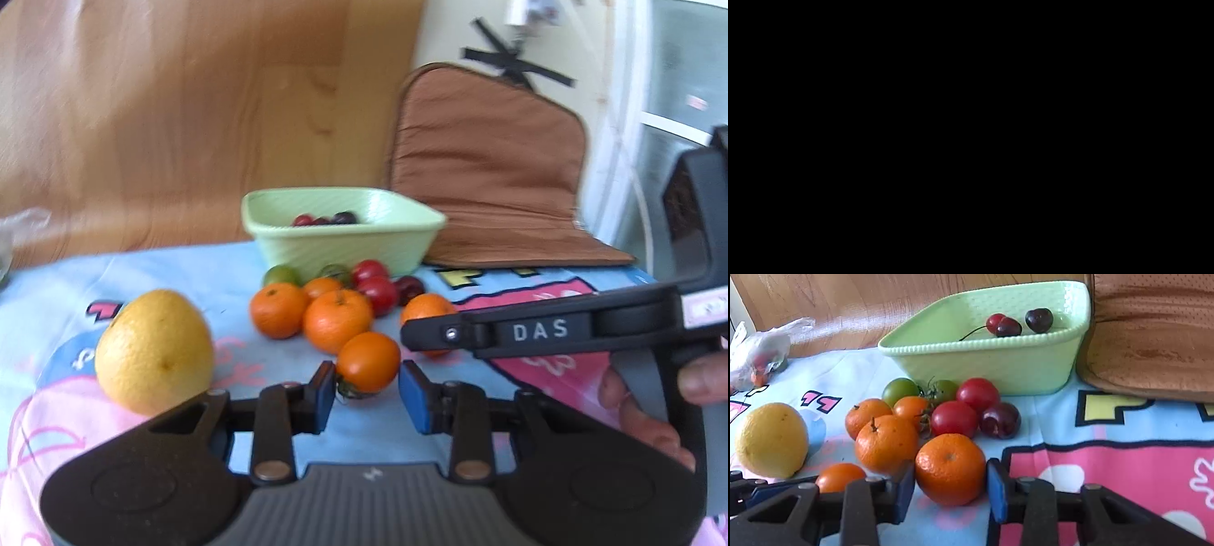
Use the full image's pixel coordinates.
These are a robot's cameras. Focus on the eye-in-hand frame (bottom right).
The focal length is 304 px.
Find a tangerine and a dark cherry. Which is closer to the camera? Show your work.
Tangerine: at (951, 469), depth: about 12.9 cm
Dark cherry: at (1000, 420), depth: about 18.2 cm
Comparison: 12.9 < 18.2
Answer: tangerine
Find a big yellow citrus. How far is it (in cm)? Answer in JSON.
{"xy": [771, 440], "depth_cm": 19.4}
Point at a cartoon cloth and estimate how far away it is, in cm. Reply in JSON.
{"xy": [1139, 468], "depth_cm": 13.3}
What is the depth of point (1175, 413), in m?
0.151
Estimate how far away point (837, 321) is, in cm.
49.5
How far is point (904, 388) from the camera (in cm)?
24.1
